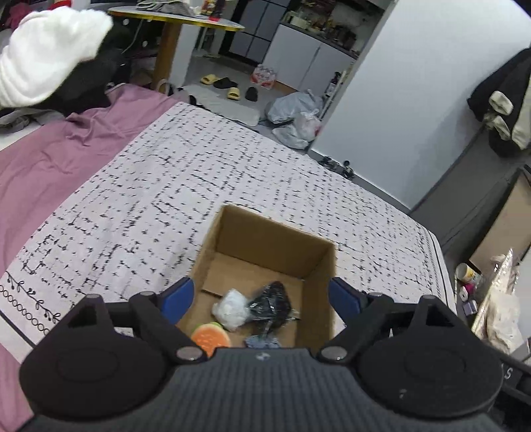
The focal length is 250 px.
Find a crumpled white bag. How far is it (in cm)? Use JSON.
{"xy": [231, 307], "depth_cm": 27.3}
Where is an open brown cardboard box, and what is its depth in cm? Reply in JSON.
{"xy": [265, 239], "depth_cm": 32.1}
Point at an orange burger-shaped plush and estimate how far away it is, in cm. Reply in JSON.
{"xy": [211, 337], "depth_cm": 23.9}
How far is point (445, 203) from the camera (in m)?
1.267
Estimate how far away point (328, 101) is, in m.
1.566
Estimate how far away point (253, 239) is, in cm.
32.5
